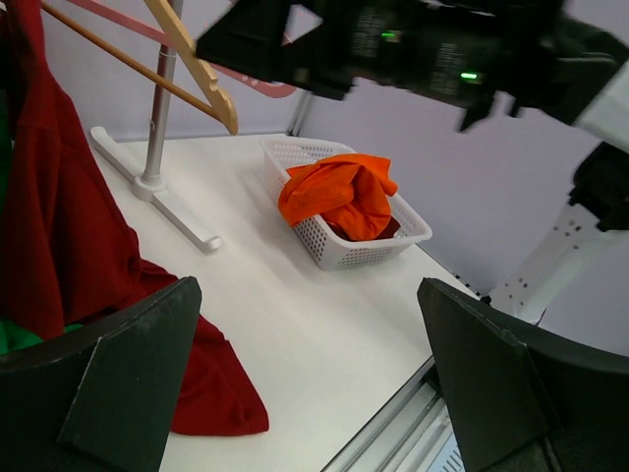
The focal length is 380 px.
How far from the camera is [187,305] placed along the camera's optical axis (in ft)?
0.439

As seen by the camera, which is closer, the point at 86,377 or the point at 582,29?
the point at 86,377

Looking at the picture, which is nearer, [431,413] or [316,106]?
[431,413]

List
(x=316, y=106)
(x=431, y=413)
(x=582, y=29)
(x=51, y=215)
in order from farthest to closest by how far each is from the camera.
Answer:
1. (x=316, y=106)
2. (x=431, y=413)
3. (x=51, y=215)
4. (x=582, y=29)

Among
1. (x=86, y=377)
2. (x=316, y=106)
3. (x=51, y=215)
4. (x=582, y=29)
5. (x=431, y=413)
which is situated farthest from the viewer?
(x=316, y=106)

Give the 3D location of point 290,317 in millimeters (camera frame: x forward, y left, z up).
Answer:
(604, 40, -122)

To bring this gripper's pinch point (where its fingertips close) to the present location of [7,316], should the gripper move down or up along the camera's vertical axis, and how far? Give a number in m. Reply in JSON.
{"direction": "down", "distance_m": 0.044}

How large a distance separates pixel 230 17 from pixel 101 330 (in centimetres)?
24.1

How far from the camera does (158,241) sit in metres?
0.617

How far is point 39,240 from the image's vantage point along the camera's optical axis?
292 mm

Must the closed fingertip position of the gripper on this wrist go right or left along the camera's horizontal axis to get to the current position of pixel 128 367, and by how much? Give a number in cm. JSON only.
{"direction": "left", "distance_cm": 4.3}

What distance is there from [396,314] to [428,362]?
0.337 ft

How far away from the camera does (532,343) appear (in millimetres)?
83

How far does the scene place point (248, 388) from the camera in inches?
18.69

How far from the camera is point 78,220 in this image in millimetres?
326

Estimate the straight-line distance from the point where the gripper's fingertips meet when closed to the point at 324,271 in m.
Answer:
0.570

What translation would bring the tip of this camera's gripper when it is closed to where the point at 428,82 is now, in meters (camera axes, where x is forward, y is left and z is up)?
(0.099, -0.075, 0.122)

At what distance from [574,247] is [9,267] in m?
0.576

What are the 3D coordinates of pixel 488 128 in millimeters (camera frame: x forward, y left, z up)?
(831, -377, 243)

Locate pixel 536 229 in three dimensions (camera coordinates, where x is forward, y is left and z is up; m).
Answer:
(0.818, -0.473, 0.021)

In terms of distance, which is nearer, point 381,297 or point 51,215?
point 51,215

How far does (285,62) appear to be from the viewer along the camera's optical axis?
25.5cm

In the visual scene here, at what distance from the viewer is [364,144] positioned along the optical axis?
1050 mm

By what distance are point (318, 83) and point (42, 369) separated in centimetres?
25.0

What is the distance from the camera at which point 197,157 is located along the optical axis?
33.35 inches

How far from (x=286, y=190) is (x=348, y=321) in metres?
0.248

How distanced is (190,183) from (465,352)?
2.417 feet
